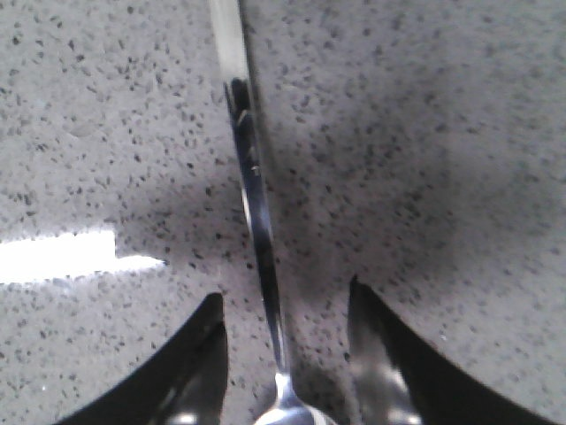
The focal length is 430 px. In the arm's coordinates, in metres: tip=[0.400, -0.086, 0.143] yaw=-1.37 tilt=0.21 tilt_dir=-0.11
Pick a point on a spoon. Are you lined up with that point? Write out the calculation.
Spoon: pixel (287, 411)
Going straight down, the gripper lands at: (284, 281)
Offset right in the picture ≈ 0.000 m
Offset up in the picture ≈ -0.047 m
Picture right, in the arm's axes = (cos(yaw), sin(yaw)) = (cos(-1.37), sin(-1.37)) = (0.199, -0.980)
Picture up, in the arm's axes = (-sin(yaw), cos(yaw)) = (0.980, 0.199)
Move = offset right * picture right + offset up * picture up = 0.000 * (0.199, -0.980) + (-0.047) * (0.980, 0.199) = (-0.046, -0.009) m
Goal = tip + move = (0.400, -0.086) + (-0.046, -0.009) = (0.354, -0.095) m
Length of the move = sqrt((-0.046)^2 + (-0.009)^2) = 0.047 m
Lined up (within 0.02 m)? 0.047 >= 0.02, so no
